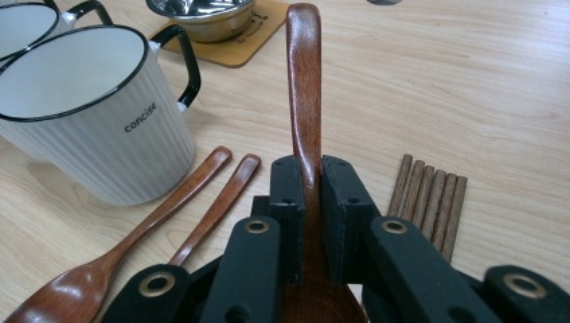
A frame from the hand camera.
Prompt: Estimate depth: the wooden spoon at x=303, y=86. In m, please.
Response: 0.106 m, roughly.

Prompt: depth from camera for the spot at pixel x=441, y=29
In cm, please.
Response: Its depth is about 32.5 cm.

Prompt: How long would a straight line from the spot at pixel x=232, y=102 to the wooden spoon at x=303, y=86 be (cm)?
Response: Best guess: 18.5 cm.

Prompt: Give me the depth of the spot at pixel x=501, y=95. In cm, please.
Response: The depth is 25.8 cm.

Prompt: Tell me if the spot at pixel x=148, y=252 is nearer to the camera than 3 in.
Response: no

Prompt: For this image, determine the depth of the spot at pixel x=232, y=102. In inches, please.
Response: Its depth is about 11.0 in.

